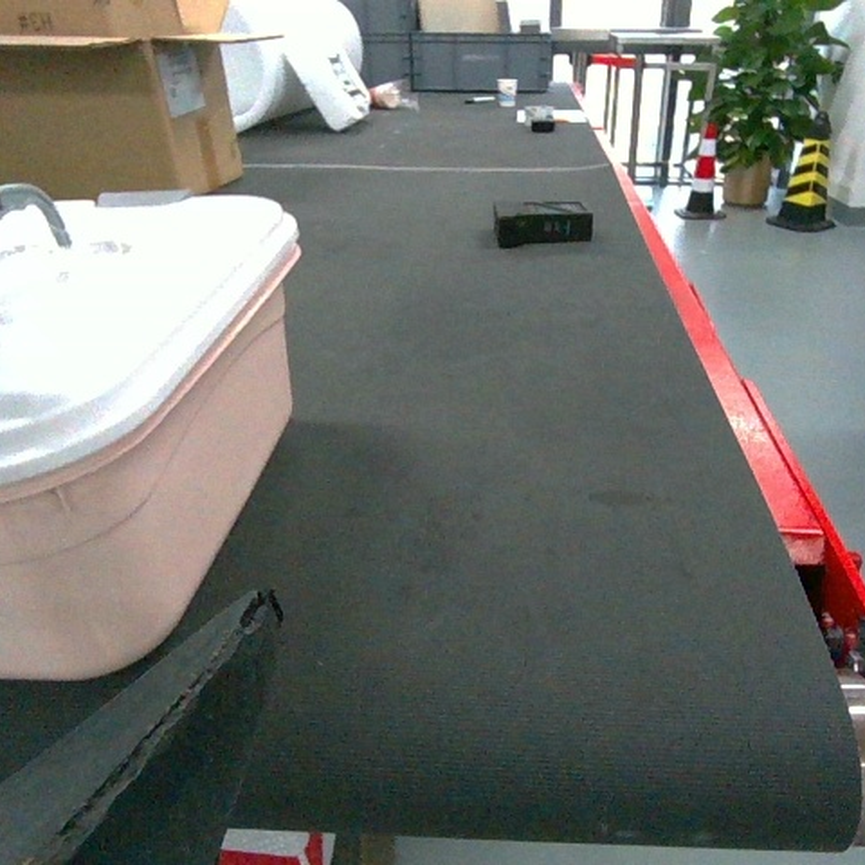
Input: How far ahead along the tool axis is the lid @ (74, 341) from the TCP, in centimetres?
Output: 22.8 cm.
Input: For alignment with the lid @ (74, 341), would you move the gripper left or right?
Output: Should be left.
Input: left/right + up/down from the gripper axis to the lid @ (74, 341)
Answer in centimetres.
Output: Move the gripper 20.6 cm to the left and 5.1 cm down.
